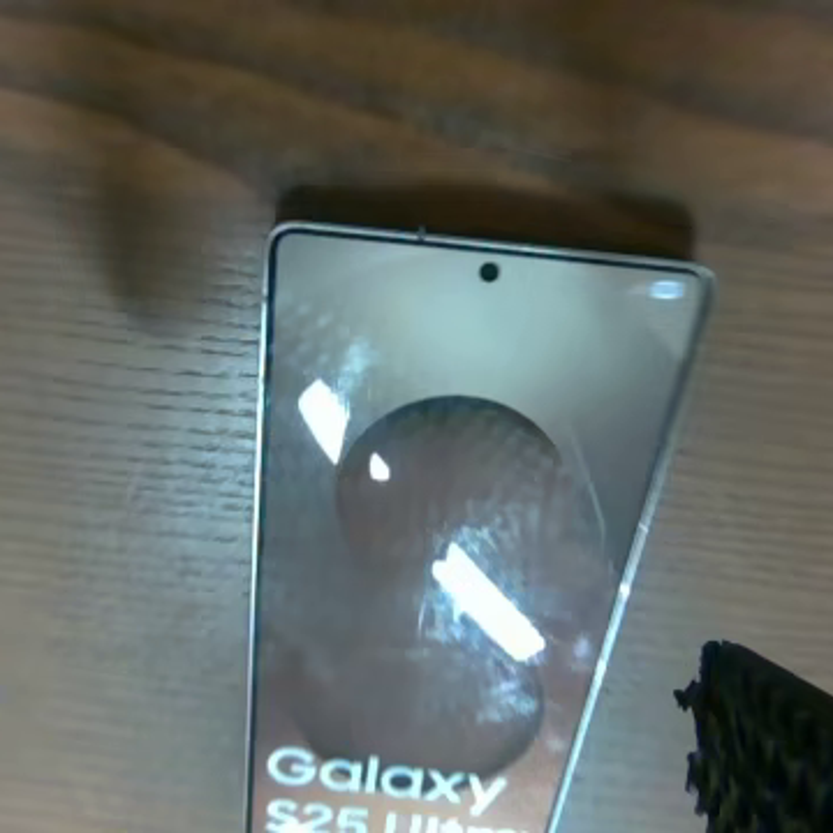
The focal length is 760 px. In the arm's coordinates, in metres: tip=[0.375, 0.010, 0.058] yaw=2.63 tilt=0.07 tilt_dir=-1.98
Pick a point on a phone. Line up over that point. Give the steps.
Phone: at (475, 359)
Spot straight below the gripper: (352, 477)
Offset right in the image ~ 0.023 m
Offset up in the image ~ 0.025 m
Image right, in the arm's axes = (cos(yaw), sin(yaw)) = (cos(2.63), sin(2.63)) = (-0.872, 0.490)
Image up, in the arm's axes = (-sin(yaw), cos(yaw)) = (-0.490, -0.872)
Move = offset right * image right + offset up * image up = 0.023 * (-0.872, 0.490) + 0.025 * (-0.490, -0.872) = (-0.032, -0.011) m
Goal = tip + move = (0.375, 0.010) + (-0.032, -0.011) = (0.343, -0.001) m
Length of the move = sqrt((-0.032)**2 + (-0.011)**2) = 0.034 m
Already lined up (within 0.02 m)? 0.034 >= 0.02, so no
